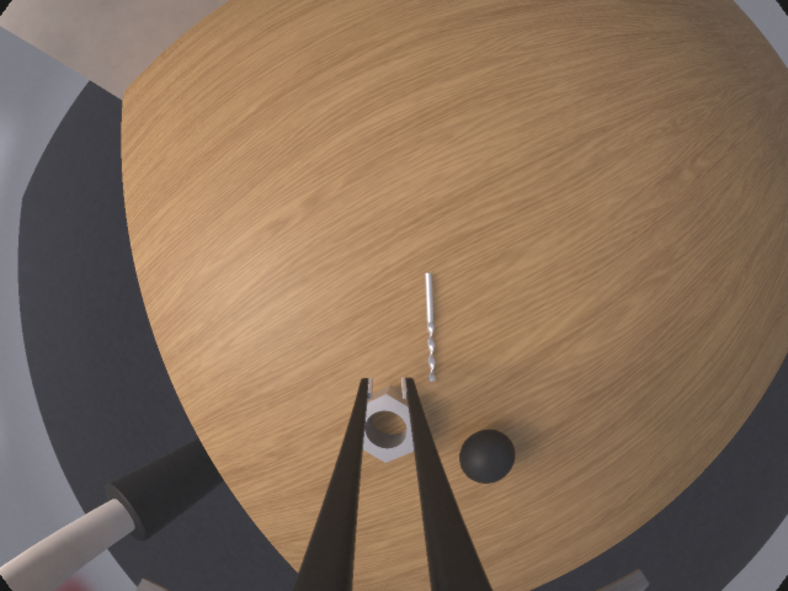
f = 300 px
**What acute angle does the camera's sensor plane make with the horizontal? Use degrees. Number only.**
7

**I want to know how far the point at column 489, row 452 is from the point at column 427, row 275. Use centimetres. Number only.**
10.7

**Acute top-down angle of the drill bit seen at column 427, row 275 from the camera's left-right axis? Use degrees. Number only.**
88

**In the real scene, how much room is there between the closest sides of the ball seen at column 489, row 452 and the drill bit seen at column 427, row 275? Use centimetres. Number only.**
4.0

